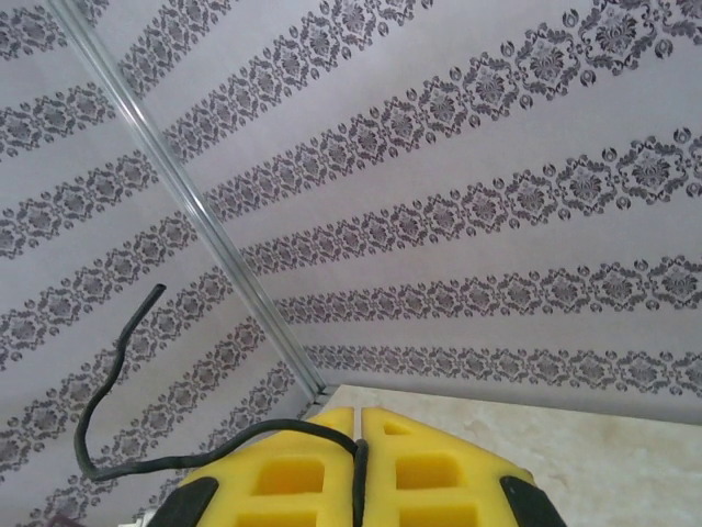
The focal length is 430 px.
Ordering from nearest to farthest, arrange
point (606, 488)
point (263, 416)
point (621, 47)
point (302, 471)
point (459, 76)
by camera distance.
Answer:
point (302, 471) < point (621, 47) < point (459, 76) < point (606, 488) < point (263, 416)

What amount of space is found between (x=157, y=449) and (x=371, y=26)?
2.570 feet

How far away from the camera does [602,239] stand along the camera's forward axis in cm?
48.4

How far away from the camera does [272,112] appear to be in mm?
656

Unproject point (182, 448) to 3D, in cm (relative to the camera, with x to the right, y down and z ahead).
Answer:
(-32.5, 34.7, 82.6)

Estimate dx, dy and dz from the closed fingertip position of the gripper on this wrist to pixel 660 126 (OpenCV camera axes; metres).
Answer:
(0.287, -0.166, 0.303)

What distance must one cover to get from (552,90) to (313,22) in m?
0.30

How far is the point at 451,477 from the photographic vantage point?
6.9 centimetres

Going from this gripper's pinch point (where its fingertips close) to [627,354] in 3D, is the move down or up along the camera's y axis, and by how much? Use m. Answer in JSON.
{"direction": "down", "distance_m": 0.074}

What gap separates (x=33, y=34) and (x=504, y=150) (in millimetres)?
797

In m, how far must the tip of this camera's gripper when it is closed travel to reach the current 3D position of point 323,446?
0.02

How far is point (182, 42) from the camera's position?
2.225ft

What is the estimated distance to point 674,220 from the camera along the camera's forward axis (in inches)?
17.02

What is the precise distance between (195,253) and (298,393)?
0.41 m

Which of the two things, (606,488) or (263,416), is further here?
(263,416)

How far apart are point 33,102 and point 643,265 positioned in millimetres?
931

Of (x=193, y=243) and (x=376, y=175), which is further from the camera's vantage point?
(x=193, y=243)

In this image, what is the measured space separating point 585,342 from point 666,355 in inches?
3.49

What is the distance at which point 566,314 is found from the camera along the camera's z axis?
0.56 meters

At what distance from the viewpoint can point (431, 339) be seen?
2.435 feet

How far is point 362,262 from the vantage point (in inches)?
28.84

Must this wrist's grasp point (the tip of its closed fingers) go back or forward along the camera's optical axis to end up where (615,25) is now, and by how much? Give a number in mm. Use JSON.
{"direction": "forward", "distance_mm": 280}

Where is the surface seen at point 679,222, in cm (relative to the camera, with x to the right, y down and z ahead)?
(33.1, -4.6, 43.1)

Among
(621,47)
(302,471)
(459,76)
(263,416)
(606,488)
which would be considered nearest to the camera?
(302,471)

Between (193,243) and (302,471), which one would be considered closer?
(302,471)

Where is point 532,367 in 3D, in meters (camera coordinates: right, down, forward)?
(0.274, 0.149, 0.648)

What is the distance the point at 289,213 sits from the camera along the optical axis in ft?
2.52
